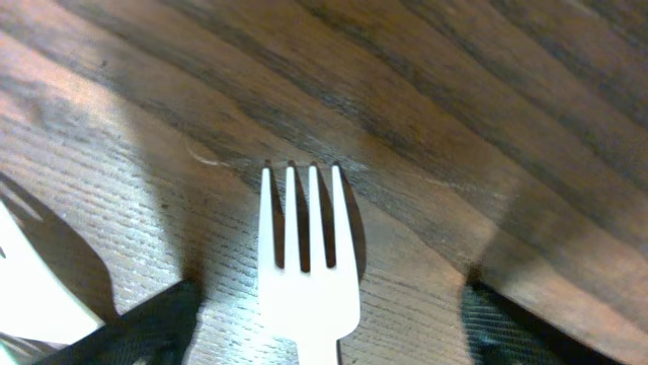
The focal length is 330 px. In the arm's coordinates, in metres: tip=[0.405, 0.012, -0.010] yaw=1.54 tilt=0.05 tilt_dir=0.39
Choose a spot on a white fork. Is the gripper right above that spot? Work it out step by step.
White fork: at (309, 300)
Where the gripper would land: (323, 299)
Offset right in the picture ~ -0.004 m
Offset up in the picture ~ 0.006 m
Picture right, in the arm's axes = (cos(yaw), sin(yaw)) = (cos(1.54), sin(1.54)) = (0.031, 1.000)
Picture up, in the arm's axes = (-sin(yaw), cos(yaw)) = (-1.000, 0.031)
Move = offset right * picture right + offset up * picture up = -0.004 * (0.031, 1.000) + 0.006 * (-1.000, 0.031) = (-0.006, -0.004) m
Target = tip + move = (0.405, 0.012) + (-0.006, -0.004) = (0.399, 0.008) m
Distance to move = sqrt((-0.006)**2 + (-0.004)**2) = 0.007 m
Lined up (within 0.02 m)? 0.007 < 0.02, so yes
